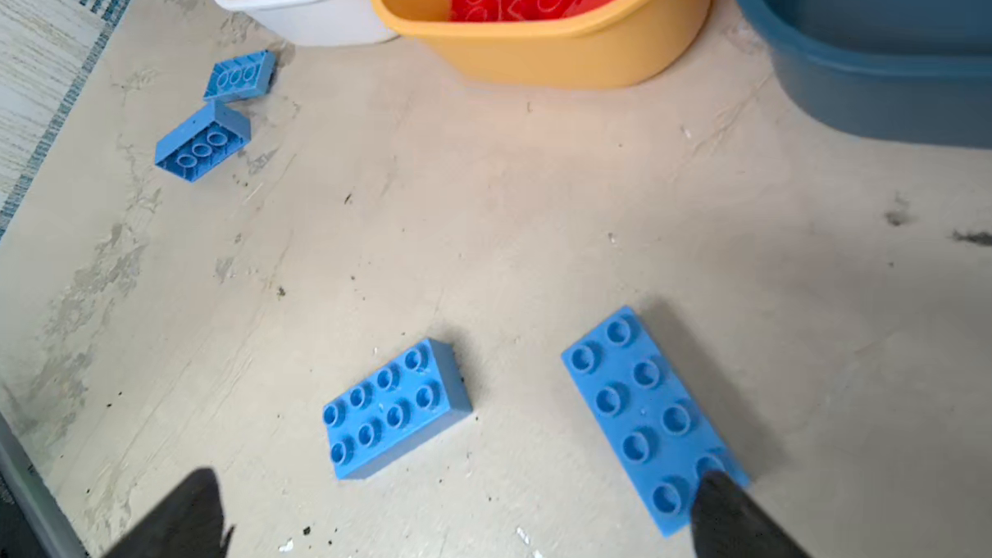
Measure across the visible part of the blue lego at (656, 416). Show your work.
Actual size ~ 3.1 cm
Opposite edges: (612, 447), (689, 394)
Apparent size = sqrt((689 - 612)**2 + (447 - 394)**2) = 93 px
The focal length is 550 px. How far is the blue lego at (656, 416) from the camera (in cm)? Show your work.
Distance = focal length * actual size / apparent size = 550 * 3.1 / 93 = 18.3 cm
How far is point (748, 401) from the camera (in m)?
0.193
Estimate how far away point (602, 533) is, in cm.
20.2
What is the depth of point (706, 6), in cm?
23.0
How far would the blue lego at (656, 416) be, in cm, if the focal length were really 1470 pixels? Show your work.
Distance = focal length * actual size / apparent size = 1470 * 3.1 / 93 = 49.0 cm
